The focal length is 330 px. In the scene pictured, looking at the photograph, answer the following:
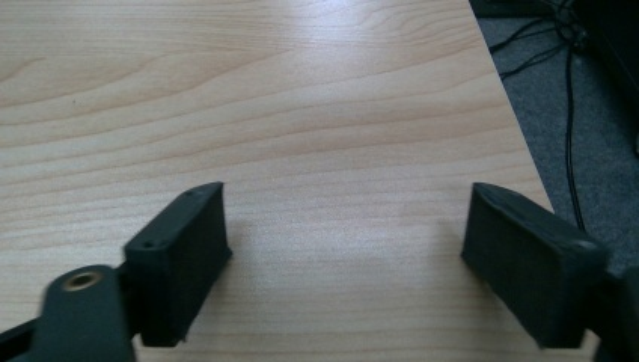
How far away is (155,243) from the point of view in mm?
62

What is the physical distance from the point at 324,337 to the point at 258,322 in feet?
0.065

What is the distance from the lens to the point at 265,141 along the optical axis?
0.408 ft

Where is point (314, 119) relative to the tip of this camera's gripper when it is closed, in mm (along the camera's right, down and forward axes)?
(-11, -30, 17)

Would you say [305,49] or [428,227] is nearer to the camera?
[428,227]

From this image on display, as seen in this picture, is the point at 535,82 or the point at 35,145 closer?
the point at 35,145

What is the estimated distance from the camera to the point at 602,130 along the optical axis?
1.176 meters

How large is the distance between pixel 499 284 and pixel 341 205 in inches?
2.08

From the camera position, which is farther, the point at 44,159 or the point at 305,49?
the point at 305,49

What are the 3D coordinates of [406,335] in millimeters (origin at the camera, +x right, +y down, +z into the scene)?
(25, 45, 95)

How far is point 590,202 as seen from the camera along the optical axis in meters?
1.049

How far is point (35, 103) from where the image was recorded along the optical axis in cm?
13.2

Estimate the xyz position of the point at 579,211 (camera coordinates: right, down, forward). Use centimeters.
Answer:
(82.9, 9.9, 103.3)

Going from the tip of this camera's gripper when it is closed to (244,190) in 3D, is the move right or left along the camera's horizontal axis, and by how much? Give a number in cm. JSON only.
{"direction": "left", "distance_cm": 3.5}

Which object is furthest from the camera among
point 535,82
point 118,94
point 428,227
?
point 535,82

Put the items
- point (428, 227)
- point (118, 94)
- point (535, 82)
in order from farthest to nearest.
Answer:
point (535, 82) → point (118, 94) → point (428, 227)

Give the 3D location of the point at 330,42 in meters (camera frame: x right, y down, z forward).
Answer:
(0.005, -0.062, 0.148)

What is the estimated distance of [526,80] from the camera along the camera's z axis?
1.288 m

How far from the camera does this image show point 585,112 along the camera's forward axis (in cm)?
121.4

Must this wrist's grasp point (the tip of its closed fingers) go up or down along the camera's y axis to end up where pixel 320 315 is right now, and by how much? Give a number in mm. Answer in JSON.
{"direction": "down", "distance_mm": 34}

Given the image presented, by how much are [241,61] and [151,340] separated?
11.5cm

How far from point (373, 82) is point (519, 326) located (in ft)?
0.331

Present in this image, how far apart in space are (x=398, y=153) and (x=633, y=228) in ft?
4.284

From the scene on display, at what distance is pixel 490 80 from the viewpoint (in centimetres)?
13.8

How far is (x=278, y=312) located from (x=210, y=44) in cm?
11.9

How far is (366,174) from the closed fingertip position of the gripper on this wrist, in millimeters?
14

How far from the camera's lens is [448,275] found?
0.336ft
